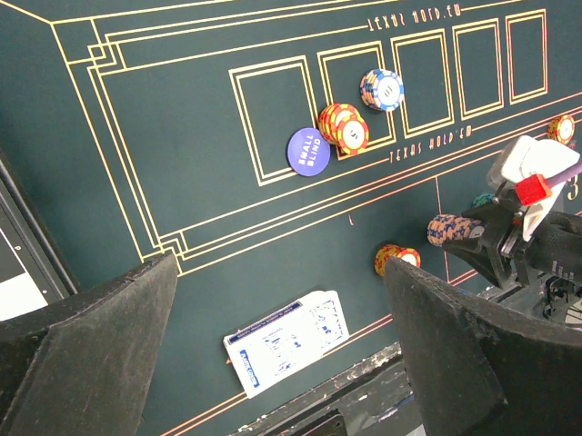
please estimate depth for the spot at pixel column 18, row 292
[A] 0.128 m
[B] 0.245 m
B
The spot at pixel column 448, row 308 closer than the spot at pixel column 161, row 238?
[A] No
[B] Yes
B
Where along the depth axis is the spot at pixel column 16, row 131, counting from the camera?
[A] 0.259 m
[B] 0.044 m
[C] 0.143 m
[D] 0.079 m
A
